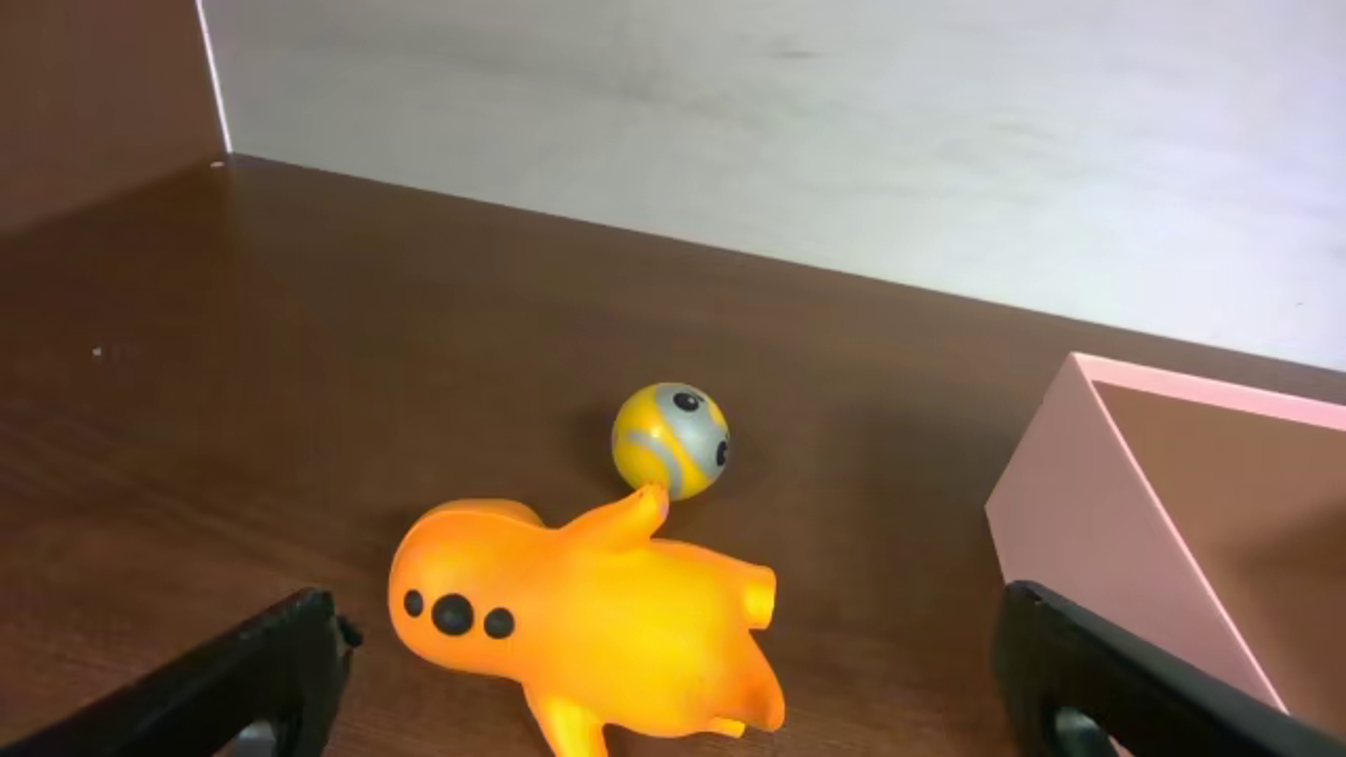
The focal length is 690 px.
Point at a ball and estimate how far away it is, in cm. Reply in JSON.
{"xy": [669, 430], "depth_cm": 30.7}
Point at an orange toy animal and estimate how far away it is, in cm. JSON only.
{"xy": [604, 612], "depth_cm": 21.5}
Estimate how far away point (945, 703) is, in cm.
26.9
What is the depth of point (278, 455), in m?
0.34
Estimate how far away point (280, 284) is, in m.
0.47
